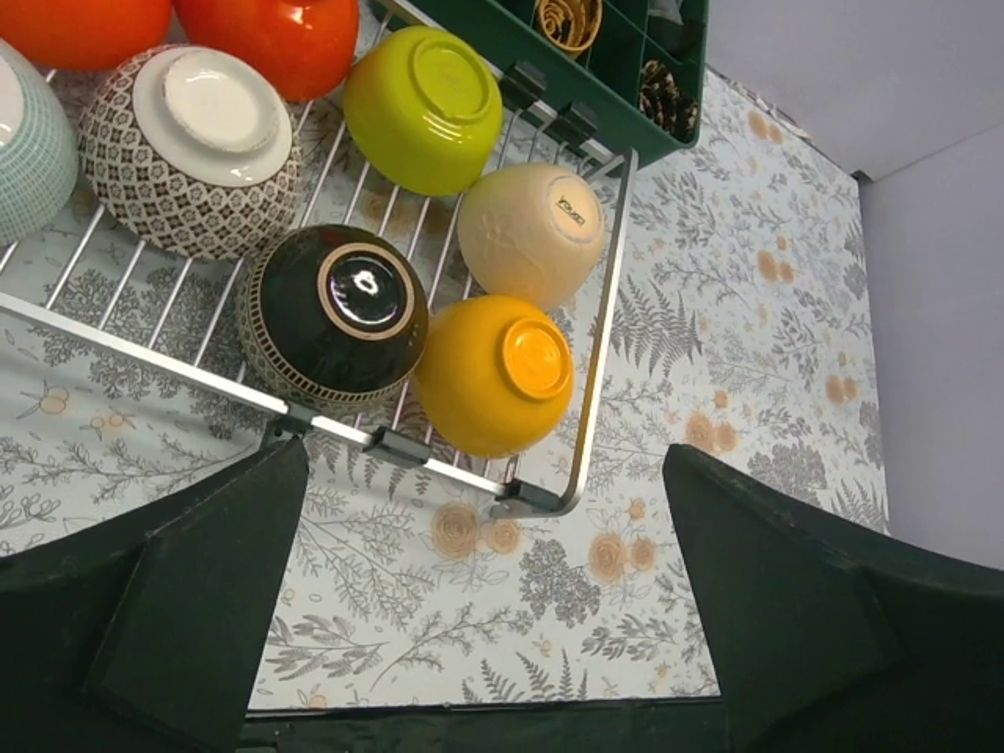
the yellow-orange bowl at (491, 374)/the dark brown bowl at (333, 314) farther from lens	the yellow-orange bowl
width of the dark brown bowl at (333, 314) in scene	9.9 centimeters
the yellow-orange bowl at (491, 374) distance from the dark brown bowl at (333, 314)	10.3 centimeters
